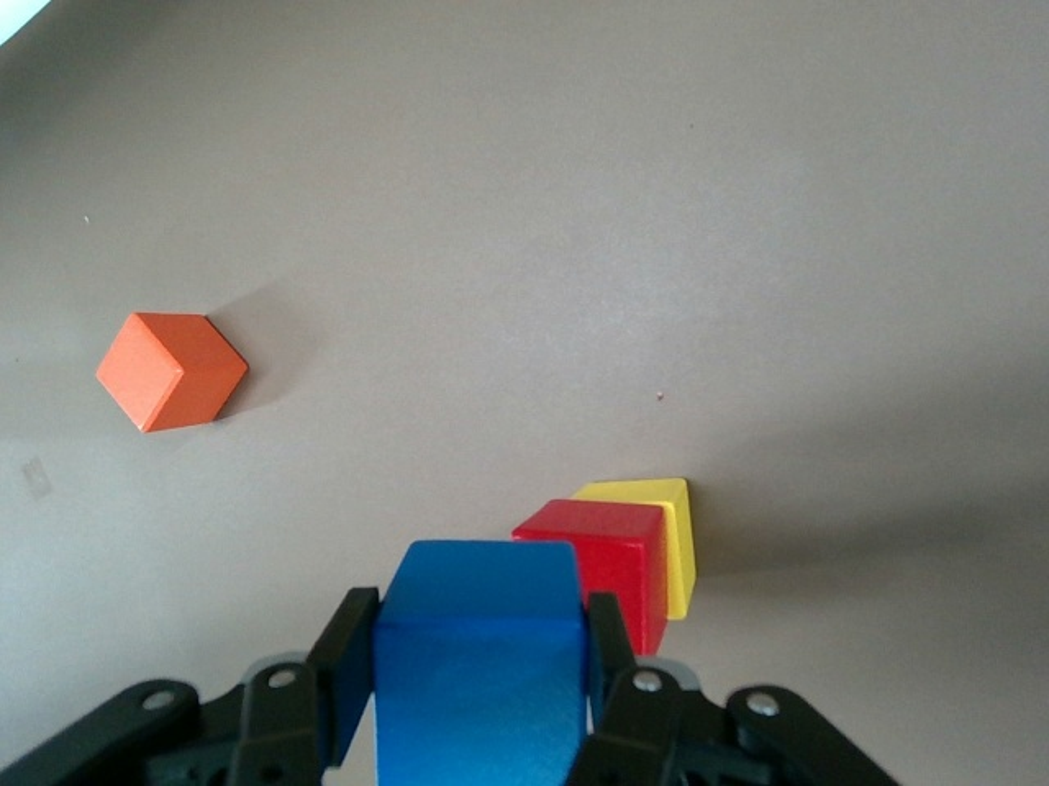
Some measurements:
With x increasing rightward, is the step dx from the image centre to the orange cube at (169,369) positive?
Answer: no
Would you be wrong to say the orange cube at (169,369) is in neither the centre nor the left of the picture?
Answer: yes
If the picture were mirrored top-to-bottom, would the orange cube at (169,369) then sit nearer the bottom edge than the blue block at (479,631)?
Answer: yes
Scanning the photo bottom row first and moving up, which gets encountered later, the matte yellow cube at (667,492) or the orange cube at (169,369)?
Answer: the orange cube
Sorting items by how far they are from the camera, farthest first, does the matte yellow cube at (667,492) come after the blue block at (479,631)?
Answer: no
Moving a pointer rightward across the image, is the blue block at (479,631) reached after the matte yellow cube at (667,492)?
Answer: no
